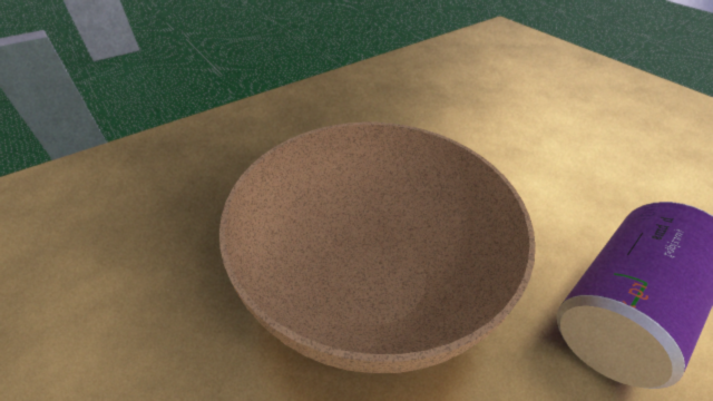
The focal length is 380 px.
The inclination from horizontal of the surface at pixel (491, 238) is 59 deg.
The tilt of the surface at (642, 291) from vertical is 79 deg.
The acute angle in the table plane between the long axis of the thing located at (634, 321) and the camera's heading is 46 deg.
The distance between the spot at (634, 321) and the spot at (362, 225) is 19cm.
